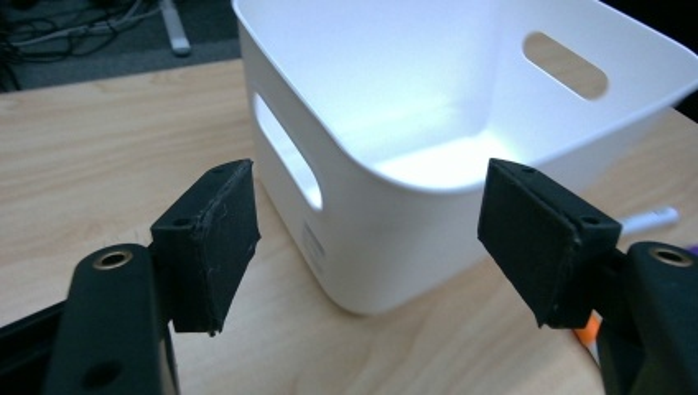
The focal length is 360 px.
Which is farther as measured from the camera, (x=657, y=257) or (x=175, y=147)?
(x=175, y=147)

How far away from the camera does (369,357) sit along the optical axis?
22.6 centimetres

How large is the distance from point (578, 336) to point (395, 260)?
173 mm

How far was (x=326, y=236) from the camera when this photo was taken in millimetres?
198

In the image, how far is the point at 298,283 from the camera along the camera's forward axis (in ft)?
0.82

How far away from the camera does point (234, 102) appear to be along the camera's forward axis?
36.0 centimetres

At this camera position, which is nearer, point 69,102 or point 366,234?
point 366,234

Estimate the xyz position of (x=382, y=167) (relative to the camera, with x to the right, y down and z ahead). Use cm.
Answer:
(3.1, -2.9, 33.3)

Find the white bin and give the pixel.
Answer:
[428, 190]

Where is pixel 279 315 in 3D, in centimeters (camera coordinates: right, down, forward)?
(-4.6, 7.7, 23.6)

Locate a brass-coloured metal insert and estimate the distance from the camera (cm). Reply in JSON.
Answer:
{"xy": [111, 260], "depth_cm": 6.9}

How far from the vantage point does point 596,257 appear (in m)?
0.07

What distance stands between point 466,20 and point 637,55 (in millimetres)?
142

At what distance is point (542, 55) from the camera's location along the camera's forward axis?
544mm

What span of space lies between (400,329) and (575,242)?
188 mm

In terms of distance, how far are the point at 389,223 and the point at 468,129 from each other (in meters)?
0.26

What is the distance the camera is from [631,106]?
274 mm

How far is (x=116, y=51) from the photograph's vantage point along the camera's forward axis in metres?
1.50

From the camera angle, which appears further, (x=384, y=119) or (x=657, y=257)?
(x=384, y=119)
